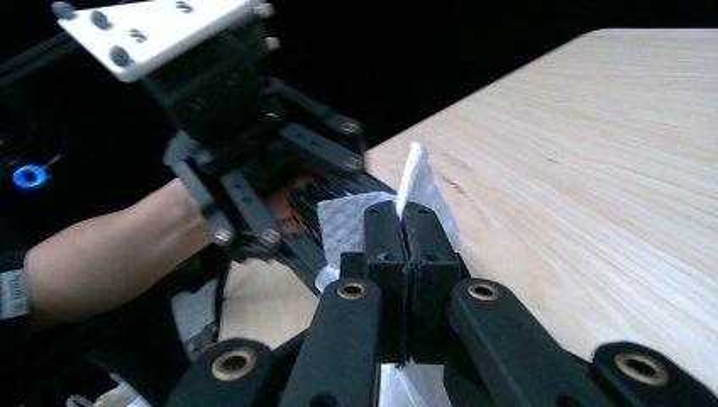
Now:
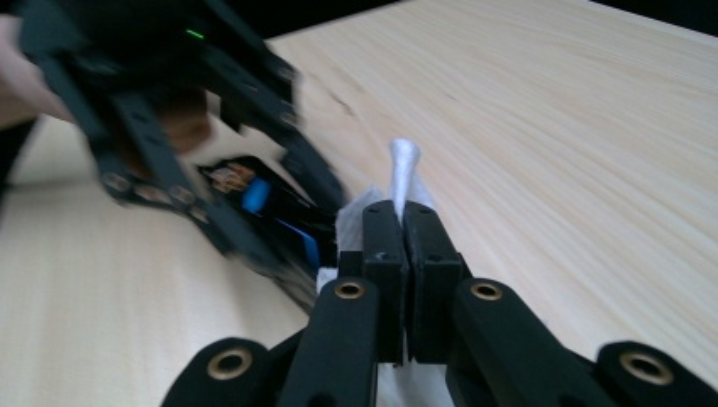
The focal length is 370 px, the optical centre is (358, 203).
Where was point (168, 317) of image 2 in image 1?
hidden
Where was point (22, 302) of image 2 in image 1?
hidden
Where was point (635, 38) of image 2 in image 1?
out of view
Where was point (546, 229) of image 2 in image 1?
[663, 276]
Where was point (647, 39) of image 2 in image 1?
out of view
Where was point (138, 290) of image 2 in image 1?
hidden
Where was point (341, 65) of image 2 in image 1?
[448, 150]
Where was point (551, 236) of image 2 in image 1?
[670, 283]
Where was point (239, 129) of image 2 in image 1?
hidden
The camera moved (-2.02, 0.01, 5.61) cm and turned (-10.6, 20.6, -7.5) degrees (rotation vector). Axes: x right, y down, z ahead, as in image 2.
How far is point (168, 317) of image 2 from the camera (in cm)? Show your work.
Same point in image 1: hidden, so can't triangulate
Depth by eye: about 19.0 cm
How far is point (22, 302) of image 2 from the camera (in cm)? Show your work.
Same point in image 1: hidden, so can't triangulate
Depth by eye: about 20.5 cm
